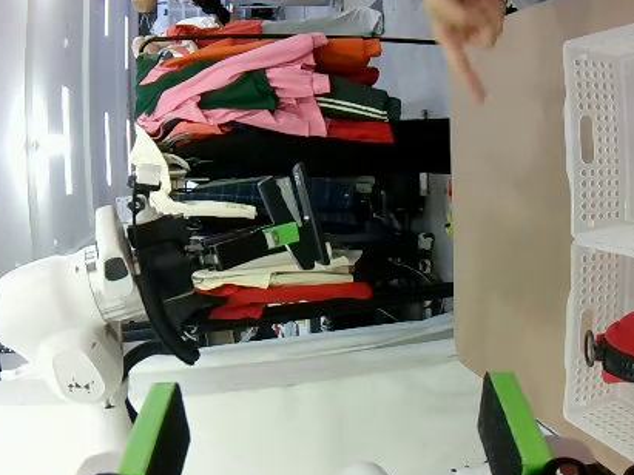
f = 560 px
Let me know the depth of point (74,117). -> 4.55 m
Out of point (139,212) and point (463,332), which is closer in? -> point (139,212)
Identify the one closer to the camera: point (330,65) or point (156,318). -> point (156,318)
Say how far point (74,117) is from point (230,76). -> 3.40 m
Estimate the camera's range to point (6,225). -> 3.31 m
